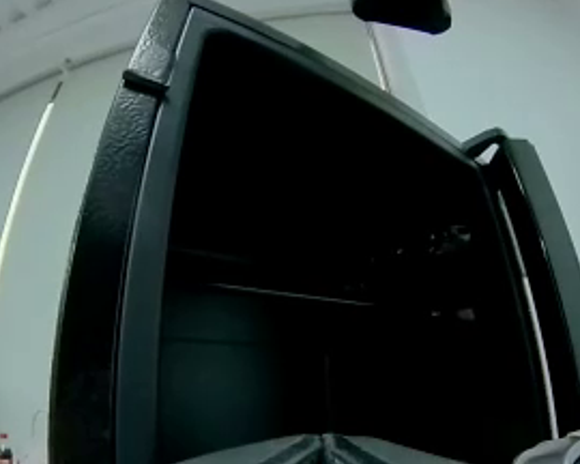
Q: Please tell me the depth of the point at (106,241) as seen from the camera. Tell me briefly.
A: That's 120 mm.
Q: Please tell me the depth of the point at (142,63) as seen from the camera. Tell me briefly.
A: That's 168 mm.
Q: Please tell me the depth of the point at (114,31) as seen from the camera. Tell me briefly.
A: That's 1967 mm.
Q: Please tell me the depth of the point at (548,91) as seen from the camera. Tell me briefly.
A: That's 1162 mm.
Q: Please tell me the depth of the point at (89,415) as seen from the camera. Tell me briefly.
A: That's 91 mm.
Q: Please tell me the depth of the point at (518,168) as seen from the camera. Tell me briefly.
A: That's 332 mm.
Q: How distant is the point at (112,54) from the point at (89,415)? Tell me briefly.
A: It's about 2598 mm.
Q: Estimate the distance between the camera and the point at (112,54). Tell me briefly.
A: It's 2027 mm away.
